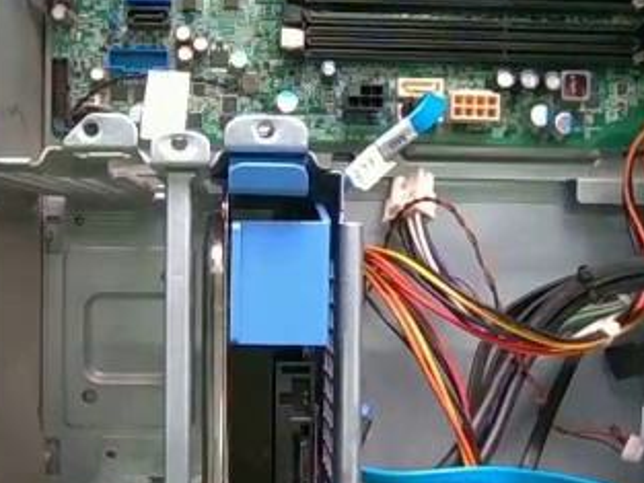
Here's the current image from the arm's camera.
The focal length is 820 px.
From the lens, point [249, 177] is about 6.5 in away.
From the lens, point [478, 241] is about 13.1 in away.
From the lens, point [610, 132] is about 12.8 in away.
From the lens, point [400, 81] is about 12.2 in away.
From the lens, point [212, 235] is about 7.1 in away.
